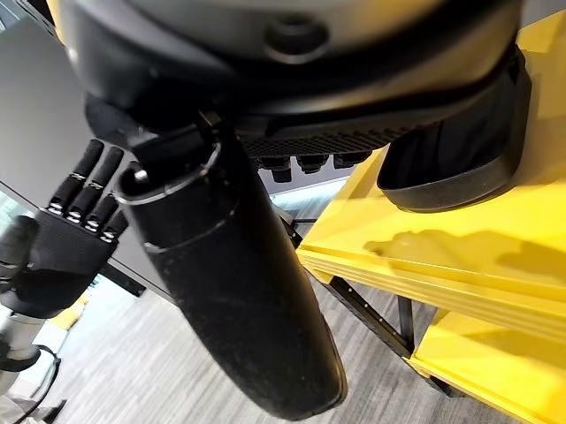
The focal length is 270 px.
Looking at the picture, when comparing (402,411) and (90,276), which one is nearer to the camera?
(90,276)

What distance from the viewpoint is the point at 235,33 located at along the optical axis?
4.2 centimetres

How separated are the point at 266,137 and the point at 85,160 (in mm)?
289

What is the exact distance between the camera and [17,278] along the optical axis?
23.7 centimetres

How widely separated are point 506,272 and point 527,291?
1.6 cm

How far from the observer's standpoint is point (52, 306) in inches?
10.55

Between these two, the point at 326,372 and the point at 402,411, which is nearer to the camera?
the point at 326,372

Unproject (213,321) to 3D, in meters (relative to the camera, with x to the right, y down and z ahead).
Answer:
(-0.015, 0.022, 0.056)

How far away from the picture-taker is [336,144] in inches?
2.73

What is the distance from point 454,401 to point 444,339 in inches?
8.58

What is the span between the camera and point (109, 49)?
4.4 cm

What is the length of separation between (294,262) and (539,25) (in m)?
0.517

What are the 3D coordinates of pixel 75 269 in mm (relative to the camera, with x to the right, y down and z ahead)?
(-210, 51, 270)

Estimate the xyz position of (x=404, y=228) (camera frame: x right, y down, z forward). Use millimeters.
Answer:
(128, 9, 282)

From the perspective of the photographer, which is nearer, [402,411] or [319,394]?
[319,394]

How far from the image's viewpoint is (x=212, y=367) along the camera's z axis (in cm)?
126.3

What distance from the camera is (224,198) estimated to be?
4.8 centimetres

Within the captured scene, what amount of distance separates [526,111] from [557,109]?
0.080ft

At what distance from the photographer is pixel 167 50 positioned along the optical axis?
0.044 meters

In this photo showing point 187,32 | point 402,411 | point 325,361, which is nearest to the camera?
point 187,32

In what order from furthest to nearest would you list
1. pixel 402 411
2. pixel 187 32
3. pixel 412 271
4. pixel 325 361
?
pixel 402 411 → pixel 412 271 → pixel 325 361 → pixel 187 32

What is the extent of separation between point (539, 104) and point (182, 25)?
35.7 centimetres

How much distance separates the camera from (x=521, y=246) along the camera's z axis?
18.7 centimetres
